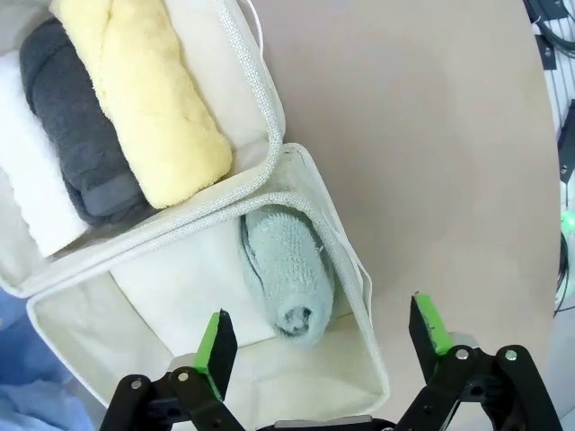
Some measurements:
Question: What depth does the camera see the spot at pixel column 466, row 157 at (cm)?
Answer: 29.9 cm from the camera.

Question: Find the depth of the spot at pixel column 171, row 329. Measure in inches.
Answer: Around 15.2 in.

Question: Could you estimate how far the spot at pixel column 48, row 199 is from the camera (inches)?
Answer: The spot at pixel column 48, row 199 sits about 9.4 in away.

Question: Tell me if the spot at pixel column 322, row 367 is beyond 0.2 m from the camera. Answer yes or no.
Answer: yes

